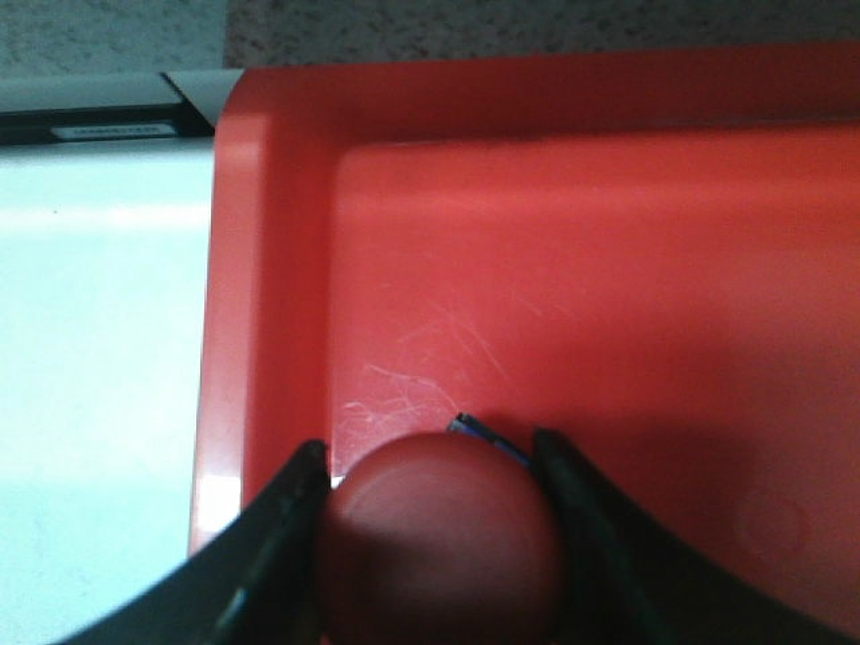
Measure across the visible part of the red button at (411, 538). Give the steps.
Real size: about 3.3 cm
Edges: (321, 538), (558, 538)
Size in the image = 558 - 321 = 237 px
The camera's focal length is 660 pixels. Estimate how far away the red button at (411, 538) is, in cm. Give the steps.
Distance = focal length * real size / size in the image = 660 * 3.3 / 237 = 9.2 cm
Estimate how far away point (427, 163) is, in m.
0.195
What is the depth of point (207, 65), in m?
0.182
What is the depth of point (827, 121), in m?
0.185
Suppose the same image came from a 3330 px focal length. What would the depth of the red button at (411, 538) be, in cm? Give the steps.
Distance = focal length * real size / size in the image = 3330 * 3.3 / 237 = 46.4 cm
